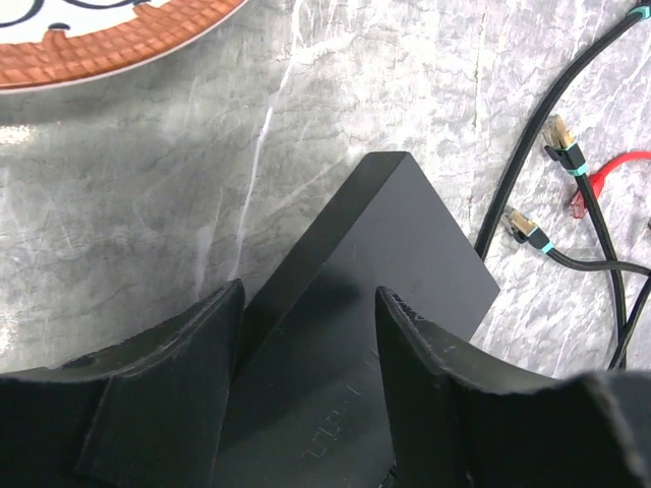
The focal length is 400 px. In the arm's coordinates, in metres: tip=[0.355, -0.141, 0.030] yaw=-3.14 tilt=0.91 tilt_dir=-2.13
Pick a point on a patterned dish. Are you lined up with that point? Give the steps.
Patterned dish: at (102, 41)
Going straight down, the gripper lands at: (308, 293)
Gap right in the picture ≈ -0.066 m
Gap up in the picture ≈ 0.072 m
Picture right, in the arm's axes = (cos(yaw), sin(yaw)) = (cos(-3.14), sin(-3.14)) = (-1.000, -0.002)
Picture up, in the arm's axes = (-sin(yaw), cos(yaw)) = (0.002, -1.000)
Move = gap right · picture right + gap up · picture up = -0.066 · (-1.000, -0.002) + 0.072 · (0.002, -1.000) = (0.066, -0.072) m
Goal = tip + move = (0.355, -0.141) + (0.066, -0.072) = (0.421, -0.213) m
Distance to move = √(0.066² + (-0.072)²) = 0.098 m
Lined up (within 0.02 m)? 0.098 ≥ 0.02, so no
